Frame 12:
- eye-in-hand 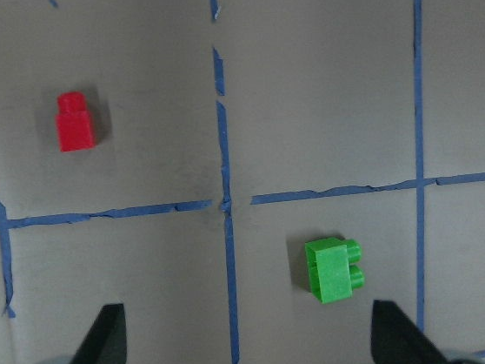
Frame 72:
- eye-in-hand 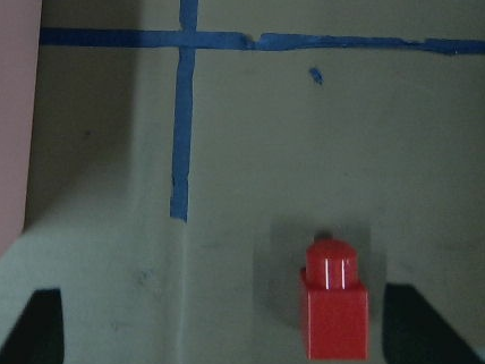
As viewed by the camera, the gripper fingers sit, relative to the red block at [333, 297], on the left.
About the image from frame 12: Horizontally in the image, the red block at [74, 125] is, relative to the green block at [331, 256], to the left.
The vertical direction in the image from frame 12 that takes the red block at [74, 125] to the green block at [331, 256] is down.
